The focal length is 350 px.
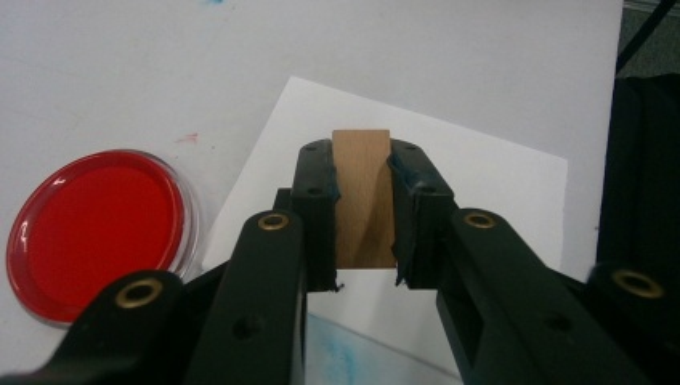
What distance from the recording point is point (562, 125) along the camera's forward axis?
166 mm

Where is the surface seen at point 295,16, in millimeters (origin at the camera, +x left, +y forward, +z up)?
(26, 201, 102)

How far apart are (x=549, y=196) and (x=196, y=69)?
19.1 centimetres

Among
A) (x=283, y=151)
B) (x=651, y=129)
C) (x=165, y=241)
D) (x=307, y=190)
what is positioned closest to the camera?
(x=307, y=190)

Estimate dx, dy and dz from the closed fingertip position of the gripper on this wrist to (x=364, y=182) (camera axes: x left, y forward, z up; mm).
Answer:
(-2, -6, -2)

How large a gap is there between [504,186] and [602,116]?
6.3 centimetres

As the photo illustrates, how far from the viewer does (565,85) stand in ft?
0.569

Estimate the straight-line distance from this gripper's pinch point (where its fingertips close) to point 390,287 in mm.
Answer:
61

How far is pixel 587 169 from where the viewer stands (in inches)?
6.22

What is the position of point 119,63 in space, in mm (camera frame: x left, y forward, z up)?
(127, 199, 75)

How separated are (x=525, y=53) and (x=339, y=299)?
157mm

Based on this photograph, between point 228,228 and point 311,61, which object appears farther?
point 311,61

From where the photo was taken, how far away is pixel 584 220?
15.0 centimetres

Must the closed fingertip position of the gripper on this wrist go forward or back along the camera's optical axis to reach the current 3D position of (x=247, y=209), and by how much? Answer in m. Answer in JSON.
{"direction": "forward", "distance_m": 0.055}

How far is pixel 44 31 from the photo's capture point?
21.2cm

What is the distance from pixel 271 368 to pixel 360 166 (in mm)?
66

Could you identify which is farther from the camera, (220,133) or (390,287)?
(220,133)

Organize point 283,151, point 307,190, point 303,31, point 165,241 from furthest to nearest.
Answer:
1. point 303,31
2. point 283,151
3. point 165,241
4. point 307,190

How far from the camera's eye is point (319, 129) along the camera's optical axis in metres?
0.174

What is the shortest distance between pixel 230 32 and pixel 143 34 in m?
0.053

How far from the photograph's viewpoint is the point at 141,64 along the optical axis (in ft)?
0.647

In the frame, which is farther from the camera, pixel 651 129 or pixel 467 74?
pixel 651 129

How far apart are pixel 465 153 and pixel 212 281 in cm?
13.1

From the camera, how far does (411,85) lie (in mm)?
179

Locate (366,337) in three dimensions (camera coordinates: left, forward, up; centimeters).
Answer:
(-1.1, 14.0, -5.8)

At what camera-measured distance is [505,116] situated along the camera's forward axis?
0.170 meters

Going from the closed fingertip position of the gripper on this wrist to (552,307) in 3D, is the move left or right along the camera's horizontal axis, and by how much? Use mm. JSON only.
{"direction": "right", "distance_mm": 29}
